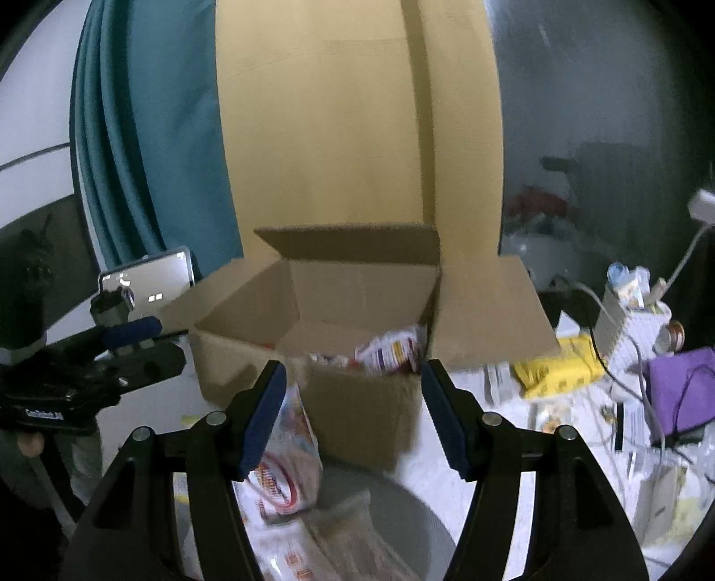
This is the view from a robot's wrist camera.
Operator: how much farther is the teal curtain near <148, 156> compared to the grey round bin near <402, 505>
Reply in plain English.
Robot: About 18.1 centimeters further away.
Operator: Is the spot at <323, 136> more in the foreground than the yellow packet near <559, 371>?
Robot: No
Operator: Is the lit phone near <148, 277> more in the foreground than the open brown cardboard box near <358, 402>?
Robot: No
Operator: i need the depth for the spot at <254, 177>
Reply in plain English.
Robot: It's 39.5 centimeters away.
